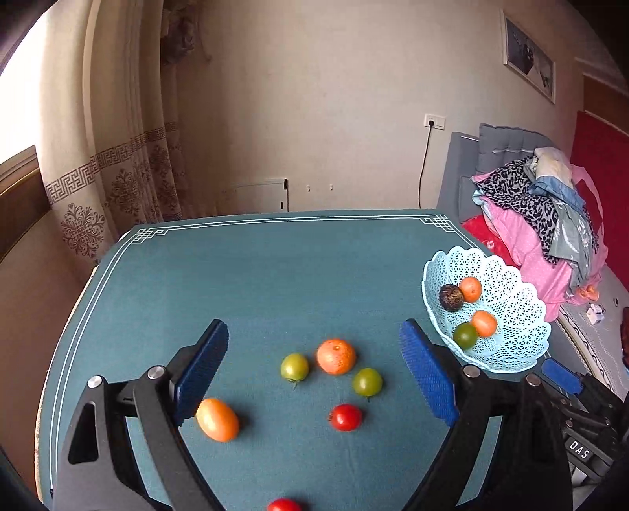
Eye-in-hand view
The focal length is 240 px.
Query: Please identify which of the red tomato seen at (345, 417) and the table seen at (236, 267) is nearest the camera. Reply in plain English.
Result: Pretty sure it's the red tomato.
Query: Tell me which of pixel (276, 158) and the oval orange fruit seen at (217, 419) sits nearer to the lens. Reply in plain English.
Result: The oval orange fruit seen at (217, 419) is closer to the camera.
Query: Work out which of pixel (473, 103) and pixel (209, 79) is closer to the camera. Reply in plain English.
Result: Pixel (209, 79) is nearer the lens.
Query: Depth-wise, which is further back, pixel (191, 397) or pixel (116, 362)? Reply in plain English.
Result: That would be pixel (116, 362).
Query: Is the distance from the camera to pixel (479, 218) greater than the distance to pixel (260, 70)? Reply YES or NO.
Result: YES
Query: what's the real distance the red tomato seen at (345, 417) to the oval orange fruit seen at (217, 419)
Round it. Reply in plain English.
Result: approx 11 centimeters
